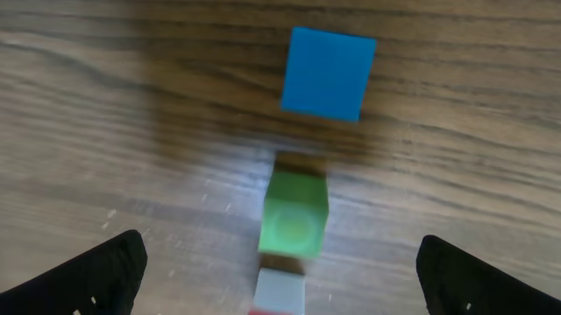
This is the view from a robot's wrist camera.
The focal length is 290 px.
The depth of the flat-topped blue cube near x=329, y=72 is 91 mm.
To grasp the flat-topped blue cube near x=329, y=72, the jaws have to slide right.
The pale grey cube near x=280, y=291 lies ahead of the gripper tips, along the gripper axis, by 19 mm.
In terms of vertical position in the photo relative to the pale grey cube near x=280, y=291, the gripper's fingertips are further up.
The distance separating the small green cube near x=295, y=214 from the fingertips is 17 mm.
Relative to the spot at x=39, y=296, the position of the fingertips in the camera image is higher.
